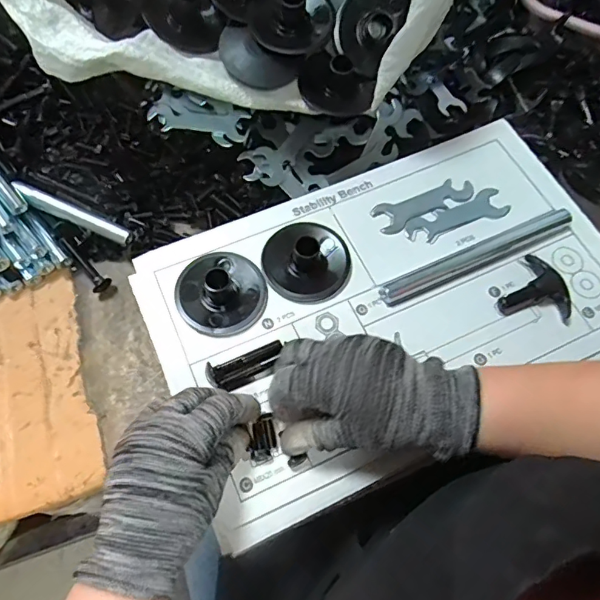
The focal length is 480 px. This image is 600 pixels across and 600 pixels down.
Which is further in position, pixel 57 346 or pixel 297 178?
pixel 297 178

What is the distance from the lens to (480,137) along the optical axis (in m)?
0.461

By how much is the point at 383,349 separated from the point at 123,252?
265 millimetres

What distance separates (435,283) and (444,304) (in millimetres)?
20

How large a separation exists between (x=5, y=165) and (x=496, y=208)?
17.36 inches

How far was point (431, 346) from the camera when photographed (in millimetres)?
378

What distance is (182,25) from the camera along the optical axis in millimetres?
406

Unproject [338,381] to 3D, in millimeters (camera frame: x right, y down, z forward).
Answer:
(23, 48, 287)

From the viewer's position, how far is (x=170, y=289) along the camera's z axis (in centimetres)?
38.9

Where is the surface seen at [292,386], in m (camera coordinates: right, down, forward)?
(-0.005, 0.053, 0.295)

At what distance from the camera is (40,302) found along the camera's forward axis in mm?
431

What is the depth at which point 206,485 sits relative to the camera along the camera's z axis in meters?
0.274

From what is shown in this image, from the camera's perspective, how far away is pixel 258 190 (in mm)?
461

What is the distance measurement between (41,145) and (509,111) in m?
0.471

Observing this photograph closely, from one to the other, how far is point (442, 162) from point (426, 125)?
59mm

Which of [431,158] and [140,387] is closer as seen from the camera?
[140,387]

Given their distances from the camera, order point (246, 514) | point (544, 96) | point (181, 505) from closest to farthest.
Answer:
point (181, 505), point (246, 514), point (544, 96)

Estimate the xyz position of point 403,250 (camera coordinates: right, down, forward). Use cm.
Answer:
(8.9, -4.3, 41.6)

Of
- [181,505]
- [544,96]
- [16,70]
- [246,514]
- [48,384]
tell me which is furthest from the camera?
[544,96]

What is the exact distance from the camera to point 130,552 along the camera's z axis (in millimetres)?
248

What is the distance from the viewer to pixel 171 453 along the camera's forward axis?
266 millimetres

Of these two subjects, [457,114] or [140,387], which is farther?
[457,114]

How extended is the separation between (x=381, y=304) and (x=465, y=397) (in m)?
0.121
